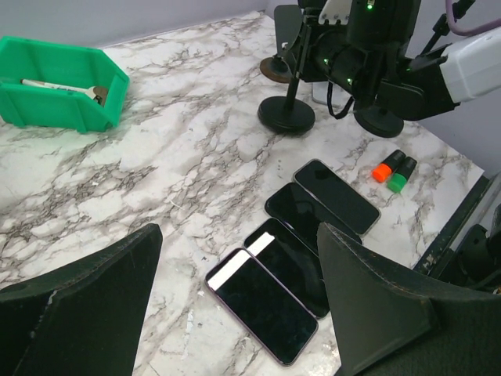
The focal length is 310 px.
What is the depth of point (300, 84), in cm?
69.4
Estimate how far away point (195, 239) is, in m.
0.42
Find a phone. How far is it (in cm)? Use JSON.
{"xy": [275, 317], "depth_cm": 37.8}
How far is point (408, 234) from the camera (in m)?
0.51
